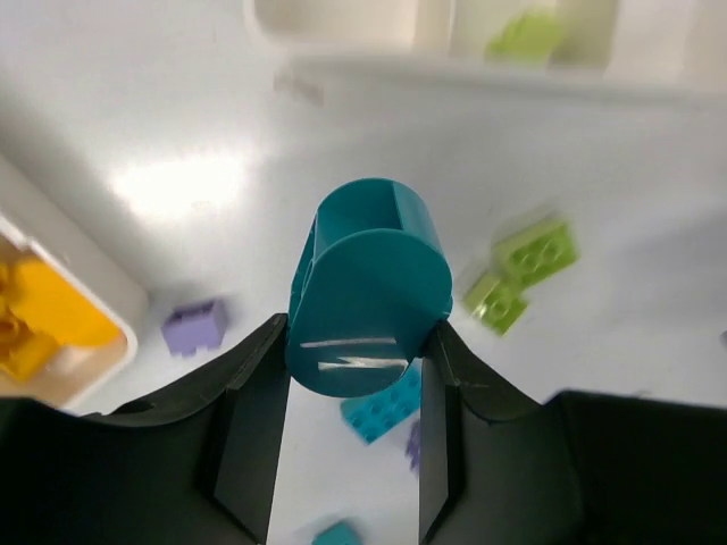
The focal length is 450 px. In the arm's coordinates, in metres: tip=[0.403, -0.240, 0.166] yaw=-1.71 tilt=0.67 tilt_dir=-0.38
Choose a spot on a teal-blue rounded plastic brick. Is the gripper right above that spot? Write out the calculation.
Teal-blue rounded plastic brick: pixel (366, 285)
Spot straight below the gripper: (345, 326)
Error right in the picture: about 0.003 m
Error up in the picture: about 0.021 m
Picture right, in the arm's axes = (cos(yaw), sin(yaw)) = (cos(-1.71), sin(-1.71)) = (-0.139, -0.990)
Picture up, in the arm's axes = (-sin(yaw), cos(yaw)) = (0.990, -0.139)
Move = error right * picture right + error up * picture up = 0.003 * (-0.139, -0.990) + 0.021 * (0.990, -0.139) = (0.020, -0.006) m
New position = tip + move = (0.403, -0.240) + (0.020, -0.006) = (0.423, -0.246) m
Length of the move = sqrt(0.020^2 + (-0.006)^2) = 0.021 m
Lined up (within 0.02 m)? 0.021 >= 0.02, so no
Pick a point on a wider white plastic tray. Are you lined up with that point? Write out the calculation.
Wider white plastic tray: pixel (342, 51)
Spot straight below the gripper: (345, 326)
Error right in the picture: about 0.019 m
Error up in the picture: about 0.119 m
Picture right, in the arm's axes = (cos(yaw), sin(yaw)) = (cos(-1.71), sin(-1.71)) = (-0.139, -0.990)
Picture up, in the arm's axes = (-sin(yaw), cos(yaw)) = (0.990, -0.139)
Move = error right * picture right + error up * picture up = 0.019 * (-0.139, -0.990) + 0.119 * (0.990, -0.139) = (0.115, -0.035) m
New position = tip + move = (0.403, -0.240) + (0.115, -0.035) = (0.518, -0.275) m
Length of the move = sqrt(0.115^2 + (-0.035)^2) = 0.120 m
Lined up (within 0.02 m)? 0.120 >= 0.02, so no
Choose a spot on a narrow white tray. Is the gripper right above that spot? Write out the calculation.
Narrow white tray: pixel (92, 283)
Spot straight below the gripper: (345, 326)
Error right in the picture: about -0.117 m
Error up in the picture: about -0.005 m, ignoring height (the point only appears above the landing spot because of the viewpoint)
Picture right, in the arm's axes = (cos(yaw), sin(yaw)) = (cos(-1.71), sin(-1.71)) = (-0.139, -0.990)
Picture up, in the arm's axes = (-sin(yaw), cos(yaw)) = (0.990, -0.139)
Move = error right * picture right + error up * picture up = -0.117 * (-0.139, -0.990) + (-0.005) * (0.990, -0.139) = (0.011, 0.117) m
New position = tip + move = (0.403, -0.240) + (0.011, 0.117) = (0.414, -0.123) m
Length of the move = sqrt(0.011^2 + 0.117^2) = 0.118 m
Lined up (within 0.02 m)? 0.118 >= 0.02, so no
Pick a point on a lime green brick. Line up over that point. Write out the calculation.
Lime green brick: pixel (528, 32)
Spot straight below the gripper: (345, 326)
Error right in the picture: about 0.118 m
Error up in the picture: about 0.125 m
Picture right, in the arm's axes = (cos(yaw), sin(yaw)) = (cos(-1.71), sin(-1.71)) = (-0.139, -0.990)
Picture up, in the arm's axes = (-sin(yaw), cos(yaw)) = (0.990, -0.139)
Move = error right * picture right + error up * picture up = 0.118 * (-0.139, -0.990) + 0.125 * (0.990, -0.139) = (0.107, -0.134) m
New position = tip + move = (0.403, -0.240) + (0.107, -0.134) = (0.510, -0.374) m
Length of the move = sqrt(0.107^2 + (-0.134)^2) = 0.171 m
Already lined up (within 0.02 m)? 0.171 >= 0.02, so no
